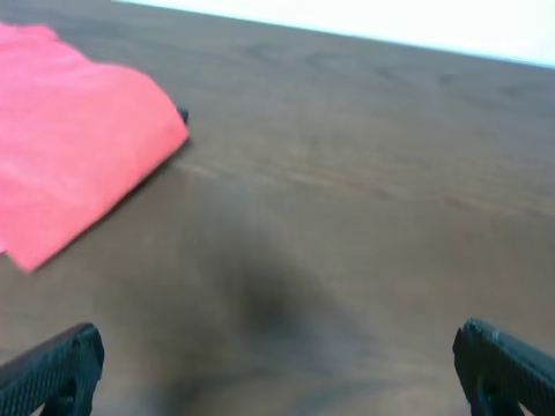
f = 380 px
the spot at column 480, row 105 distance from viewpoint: 51.9 centimetres.
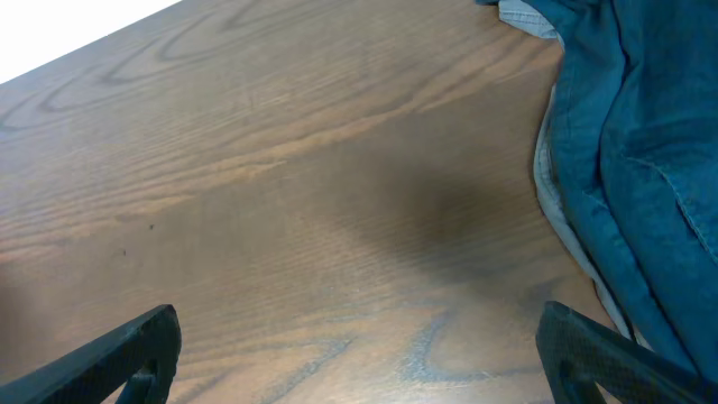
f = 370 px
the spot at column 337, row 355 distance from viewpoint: 28.2 centimetres.
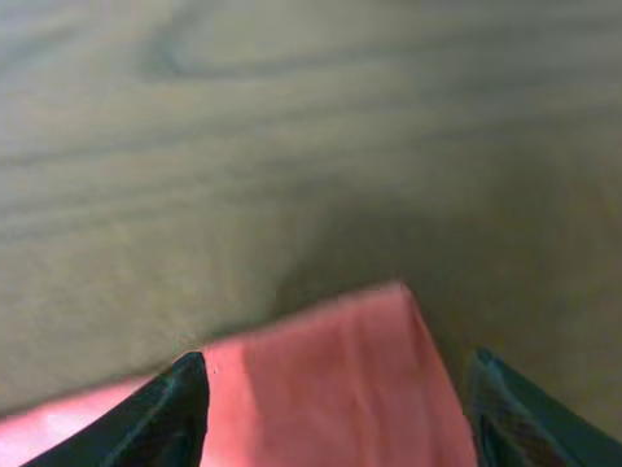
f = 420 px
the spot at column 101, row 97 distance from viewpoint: 16.7 centimetres.
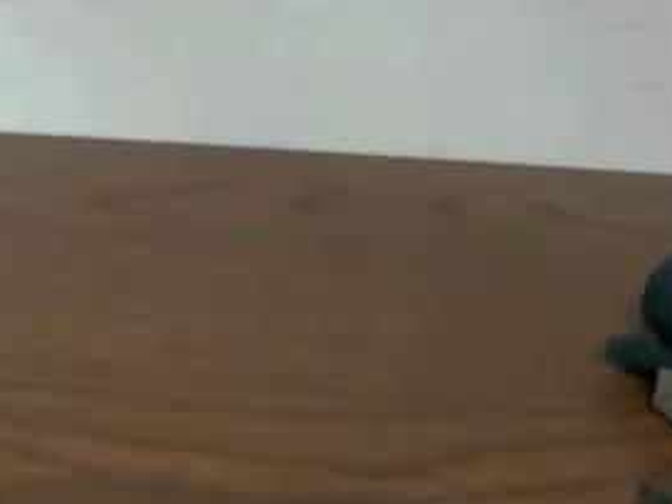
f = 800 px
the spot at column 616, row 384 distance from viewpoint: 40.3 centimetres.
